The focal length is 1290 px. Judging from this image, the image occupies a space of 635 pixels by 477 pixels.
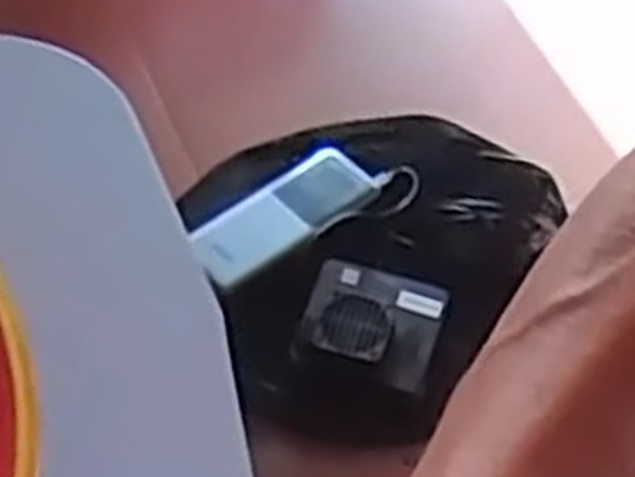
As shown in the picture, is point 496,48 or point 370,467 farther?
point 496,48

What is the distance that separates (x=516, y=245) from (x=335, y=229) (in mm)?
110

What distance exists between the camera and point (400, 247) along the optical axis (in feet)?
2.625

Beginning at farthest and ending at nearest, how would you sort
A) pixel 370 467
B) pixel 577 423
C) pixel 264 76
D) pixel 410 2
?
1. pixel 264 76
2. pixel 410 2
3. pixel 370 467
4. pixel 577 423

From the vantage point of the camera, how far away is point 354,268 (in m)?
0.785

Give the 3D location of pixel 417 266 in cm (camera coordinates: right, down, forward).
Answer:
(6.1, 1.7, 78.4)

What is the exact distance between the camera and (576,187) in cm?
158.7

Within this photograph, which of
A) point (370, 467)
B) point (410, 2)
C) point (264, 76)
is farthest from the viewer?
point (264, 76)

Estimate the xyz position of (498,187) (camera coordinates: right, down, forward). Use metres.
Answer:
(0.111, -0.031, 0.798)

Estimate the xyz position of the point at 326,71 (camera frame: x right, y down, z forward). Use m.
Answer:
(0.011, -0.212, 1.634)

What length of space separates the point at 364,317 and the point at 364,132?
0.173 m

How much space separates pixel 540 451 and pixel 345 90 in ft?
4.551

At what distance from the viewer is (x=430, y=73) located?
1583 mm

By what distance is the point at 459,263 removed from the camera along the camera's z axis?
0.772 meters

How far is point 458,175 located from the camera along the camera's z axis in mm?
814

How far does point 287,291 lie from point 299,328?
36 mm

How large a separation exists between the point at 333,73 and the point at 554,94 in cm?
28.1

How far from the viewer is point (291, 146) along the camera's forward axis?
0.899 meters

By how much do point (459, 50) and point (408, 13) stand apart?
2.99 inches

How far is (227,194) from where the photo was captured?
0.868 metres

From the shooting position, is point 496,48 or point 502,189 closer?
point 502,189

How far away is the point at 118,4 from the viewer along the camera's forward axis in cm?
168.8

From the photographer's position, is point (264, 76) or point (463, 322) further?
point (264, 76)
